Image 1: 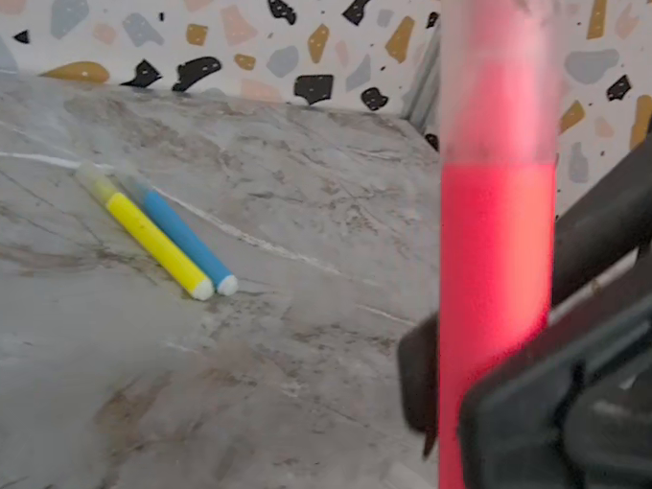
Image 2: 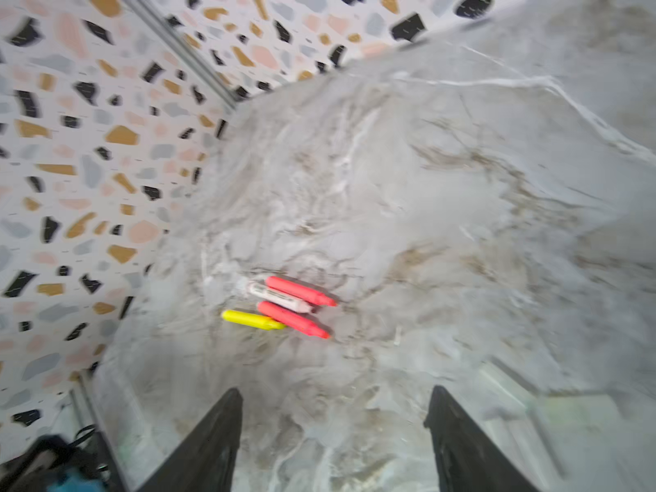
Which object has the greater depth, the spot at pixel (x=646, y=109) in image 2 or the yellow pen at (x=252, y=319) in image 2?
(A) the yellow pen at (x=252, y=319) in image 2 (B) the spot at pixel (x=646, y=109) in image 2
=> A
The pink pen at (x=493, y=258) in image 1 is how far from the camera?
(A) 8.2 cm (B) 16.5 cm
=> A
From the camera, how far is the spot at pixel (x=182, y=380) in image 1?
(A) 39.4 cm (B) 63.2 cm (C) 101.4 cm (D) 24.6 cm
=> A
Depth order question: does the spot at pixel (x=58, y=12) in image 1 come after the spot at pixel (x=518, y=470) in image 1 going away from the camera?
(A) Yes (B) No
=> A
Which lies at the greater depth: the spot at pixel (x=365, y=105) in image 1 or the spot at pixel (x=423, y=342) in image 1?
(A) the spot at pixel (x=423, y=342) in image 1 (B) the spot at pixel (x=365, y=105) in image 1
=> B
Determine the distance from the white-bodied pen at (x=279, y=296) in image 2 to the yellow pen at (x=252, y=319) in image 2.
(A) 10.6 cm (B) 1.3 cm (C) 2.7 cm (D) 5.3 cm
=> D
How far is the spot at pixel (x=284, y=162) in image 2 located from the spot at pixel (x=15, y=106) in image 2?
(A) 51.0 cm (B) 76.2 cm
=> A
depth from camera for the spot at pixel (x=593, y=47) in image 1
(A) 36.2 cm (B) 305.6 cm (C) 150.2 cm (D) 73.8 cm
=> D
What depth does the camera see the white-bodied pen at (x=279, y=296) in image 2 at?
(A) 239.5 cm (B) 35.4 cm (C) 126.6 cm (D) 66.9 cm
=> B
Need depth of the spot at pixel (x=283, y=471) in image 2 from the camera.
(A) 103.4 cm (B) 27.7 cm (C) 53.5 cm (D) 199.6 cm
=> B
